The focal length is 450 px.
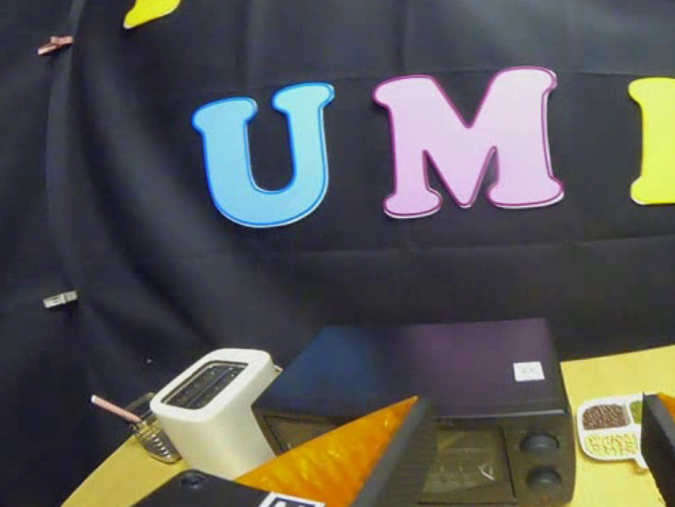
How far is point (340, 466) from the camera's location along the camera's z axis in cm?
10.7

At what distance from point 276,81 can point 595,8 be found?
680mm

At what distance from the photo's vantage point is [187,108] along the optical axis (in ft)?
3.03

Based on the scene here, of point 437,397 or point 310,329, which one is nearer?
point 437,397

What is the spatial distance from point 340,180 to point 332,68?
25.6 cm

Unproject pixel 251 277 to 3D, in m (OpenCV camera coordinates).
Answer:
(-0.192, 0.059, 0.963)

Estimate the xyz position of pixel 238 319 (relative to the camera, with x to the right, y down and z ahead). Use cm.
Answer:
(-23.3, 16.6, 99.2)

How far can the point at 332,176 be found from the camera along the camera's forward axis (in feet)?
2.87

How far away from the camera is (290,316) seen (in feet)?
3.16

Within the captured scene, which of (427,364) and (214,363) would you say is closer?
(427,364)

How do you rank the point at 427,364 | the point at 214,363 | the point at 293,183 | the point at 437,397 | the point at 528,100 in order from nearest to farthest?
the point at 437,397 → the point at 427,364 → the point at 214,363 → the point at 528,100 → the point at 293,183

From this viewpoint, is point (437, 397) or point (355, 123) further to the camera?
point (355, 123)

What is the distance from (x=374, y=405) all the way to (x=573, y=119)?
0.71m

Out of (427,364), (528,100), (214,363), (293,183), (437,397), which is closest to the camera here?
(437,397)

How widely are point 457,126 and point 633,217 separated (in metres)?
0.42

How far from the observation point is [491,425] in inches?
13.86

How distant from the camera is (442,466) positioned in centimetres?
39.9

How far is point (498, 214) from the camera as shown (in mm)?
814

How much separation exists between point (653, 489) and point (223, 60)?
3.680 feet

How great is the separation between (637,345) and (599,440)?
1.587 feet

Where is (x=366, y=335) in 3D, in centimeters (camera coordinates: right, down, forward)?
(3.3, 12.0, 57.3)

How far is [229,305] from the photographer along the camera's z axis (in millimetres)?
989

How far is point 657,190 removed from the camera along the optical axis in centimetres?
72.4
